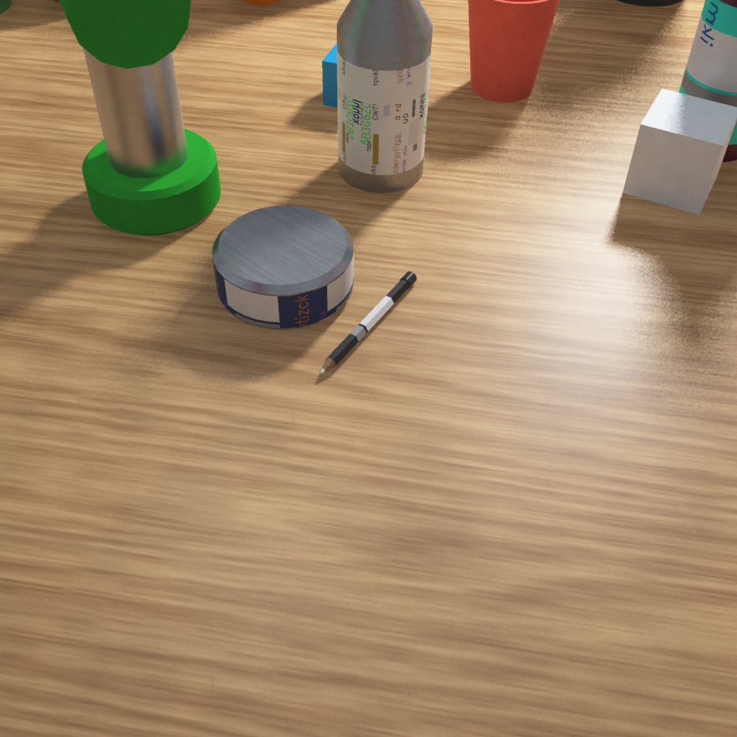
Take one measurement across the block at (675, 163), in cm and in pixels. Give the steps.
Actual span ~ 7.6 cm
Endpoints: (664, 204), (695, 97)
Span in the image = sqrt((695 - 664)**2 + (204 - 97)**2) = 111 px
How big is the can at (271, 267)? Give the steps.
Actual span ~ 8.2 cm
Endpoints: (214, 267), (353, 267)
Span in the image = 353 - 214 = 139 px
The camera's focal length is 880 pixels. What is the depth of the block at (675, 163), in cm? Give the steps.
Depth = focal length * actual span / span in the image = 880 * 7.6 / 111 = 60.3 cm
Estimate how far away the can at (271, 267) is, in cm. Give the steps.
Depth = focal length * actual span / span in the image = 880 * 8.2 / 139 = 51.9 cm
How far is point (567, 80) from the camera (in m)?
0.744
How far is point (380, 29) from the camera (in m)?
0.546
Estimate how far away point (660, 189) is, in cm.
61.5
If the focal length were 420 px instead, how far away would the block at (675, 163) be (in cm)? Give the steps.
Depth = focal length * actual span / span in the image = 420 * 7.6 / 111 = 28.8 cm
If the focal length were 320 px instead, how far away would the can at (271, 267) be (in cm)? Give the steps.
Depth = focal length * actual span / span in the image = 320 * 8.2 / 139 = 18.9 cm
